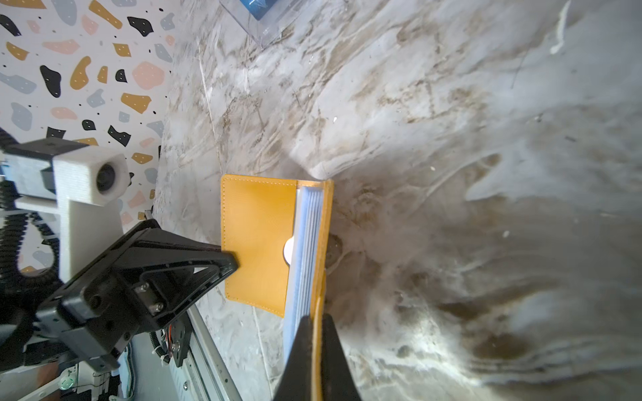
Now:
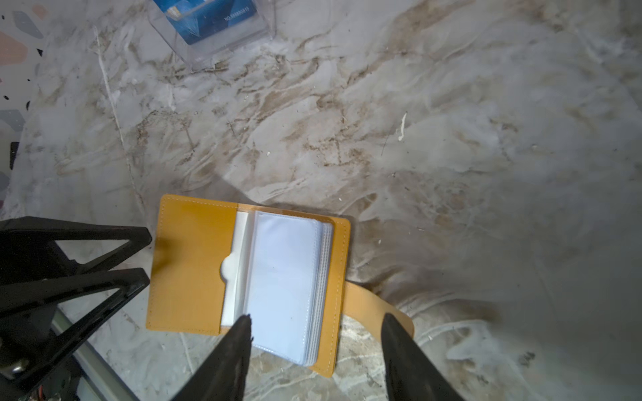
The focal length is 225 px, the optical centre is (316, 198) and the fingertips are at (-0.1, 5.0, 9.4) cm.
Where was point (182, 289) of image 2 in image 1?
[248, 271]
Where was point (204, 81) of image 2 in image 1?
[272, 55]
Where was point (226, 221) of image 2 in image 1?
[286, 201]
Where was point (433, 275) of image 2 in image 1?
[638, 305]
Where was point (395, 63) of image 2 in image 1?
out of view
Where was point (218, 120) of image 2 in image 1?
[285, 93]
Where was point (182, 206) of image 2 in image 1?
[242, 185]
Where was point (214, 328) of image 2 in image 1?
[279, 309]
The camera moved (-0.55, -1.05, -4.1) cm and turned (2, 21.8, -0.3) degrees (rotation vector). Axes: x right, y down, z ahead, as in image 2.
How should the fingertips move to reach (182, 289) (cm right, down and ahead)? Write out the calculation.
Same point in image 1: (248, 271)
Lens distortion: small
Without the rotation = (248, 271) rotated by (-2, -21.8, 0.3) degrees = (134, 297)
Parallax in x = 134 - 182 = -48 px
Pixels from centre = 134 - 316 = -182 px
Depth = (focal length × move right - pixels from centre × move ahead) / parallax = (225 × (-0.55) - (-182) × (-4.1)) / (-48) = (-123.75 - 746.2) / (-48) = -869.95 / (-48) = 18.1 cm
Right of the camera ≈ -10.7 cm
Down from the camera ≈ 6.9 cm
From the fingertips = (right, down, depth) - fingertips = (-10.7, 6.9, 18.1) - (-0.1, 5.0, 9.4) = (-10.6, 1.9, 8.7) cm
Between the fingers? no
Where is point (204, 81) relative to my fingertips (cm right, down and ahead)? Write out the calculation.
Same point in image 1: (272, 55)
Lens distortion: small
Without the rotation = (272, 55) rotated by (-2, -21.8, 0.3) degrees = (174, 43)
Parallax in y = 43 - 81 = -38 px
Pixels from centre = 43 - 198 = -155 px
Depth = (focal length × move down - pixels from centre × move ahead) / parallax = (225 × (-1.05) - (-155) × (-4.1)) / (-38) = (-236.25 - 635.5) / (-38) = -871.75 / (-38) = 22.9 cm
Right of the camera ≈ -11.4 cm
Down from the camera ≈ -11.1 cm
From the fingertips = (right, down, depth) - fingertips = (-11.4, -11.1, 22.9) - (-0.1, 5.0, 9.4) = (-11.3, -16.1, 13.5) cm
Between the fingers? no
